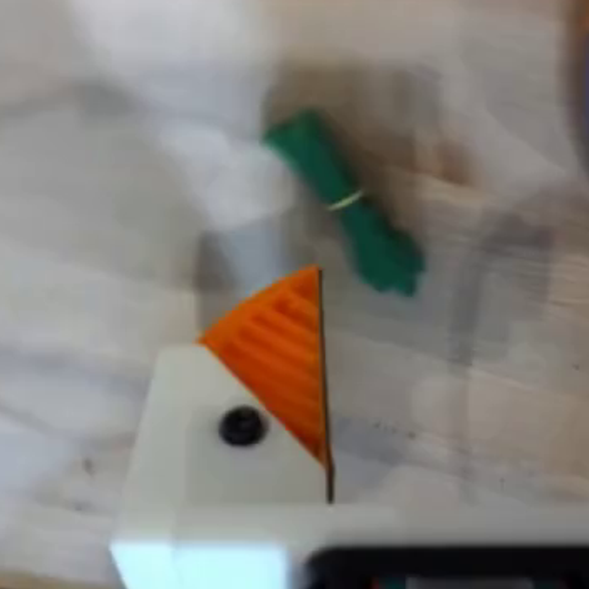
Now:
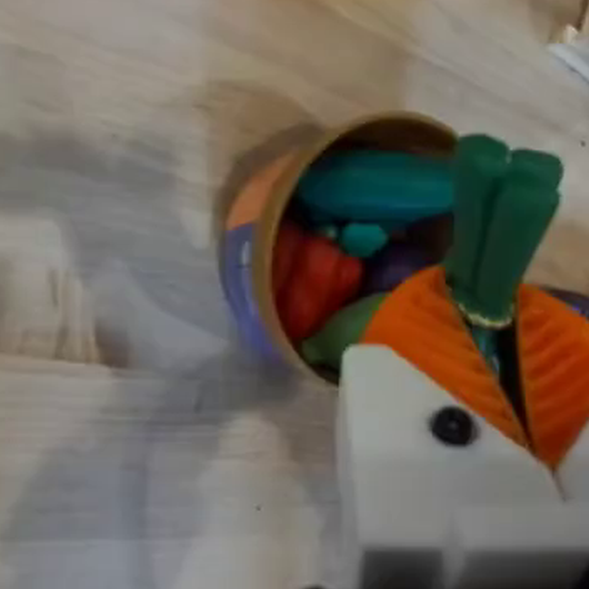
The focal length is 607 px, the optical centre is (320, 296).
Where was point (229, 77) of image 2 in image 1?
out of view
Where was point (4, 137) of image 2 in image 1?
out of view
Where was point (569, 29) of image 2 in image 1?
out of view
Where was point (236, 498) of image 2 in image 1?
[558, 345]
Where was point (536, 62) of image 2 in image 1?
out of view
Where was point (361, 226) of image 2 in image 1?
out of view
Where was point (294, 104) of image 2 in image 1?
out of view
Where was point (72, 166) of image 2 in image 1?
out of view
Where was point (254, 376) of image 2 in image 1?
out of view
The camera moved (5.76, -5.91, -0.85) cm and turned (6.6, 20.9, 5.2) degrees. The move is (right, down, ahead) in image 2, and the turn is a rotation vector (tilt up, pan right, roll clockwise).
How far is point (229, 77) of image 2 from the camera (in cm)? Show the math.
Same point in image 1: out of view, so can't triangulate
Depth by eye ≈ 36.0 cm
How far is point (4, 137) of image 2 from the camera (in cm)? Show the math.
Same point in image 1: out of view, so can't triangulate
Depth by eye ≈ 30.2 cm
